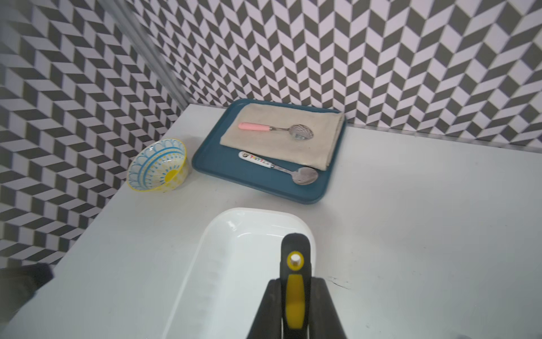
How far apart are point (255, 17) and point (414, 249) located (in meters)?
0.435

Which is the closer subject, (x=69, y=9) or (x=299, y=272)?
(x=299, y=272)

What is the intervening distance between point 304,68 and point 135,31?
0.423 meters

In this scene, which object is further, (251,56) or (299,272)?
(251,56)

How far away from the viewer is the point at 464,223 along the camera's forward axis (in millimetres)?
284

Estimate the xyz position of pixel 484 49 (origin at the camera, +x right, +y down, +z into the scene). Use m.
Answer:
(0.275, -0.159, 0.255)

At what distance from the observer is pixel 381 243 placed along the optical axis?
28.7 centimetres

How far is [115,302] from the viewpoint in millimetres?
310

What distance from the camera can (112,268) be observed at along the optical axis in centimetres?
33.8

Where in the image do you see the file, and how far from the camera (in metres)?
[294, 264], 0.081 metres

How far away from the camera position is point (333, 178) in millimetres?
353

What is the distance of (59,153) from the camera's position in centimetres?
39.4

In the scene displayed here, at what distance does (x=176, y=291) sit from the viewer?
11.72 inches

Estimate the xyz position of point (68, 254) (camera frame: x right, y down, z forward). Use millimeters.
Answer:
(-417, 146, 371)

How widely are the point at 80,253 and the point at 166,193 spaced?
0.187 m

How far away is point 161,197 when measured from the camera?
39.5 centimetres

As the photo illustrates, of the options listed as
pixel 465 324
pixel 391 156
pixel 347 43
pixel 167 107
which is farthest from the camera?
pixel 167 107

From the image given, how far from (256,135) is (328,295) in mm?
361
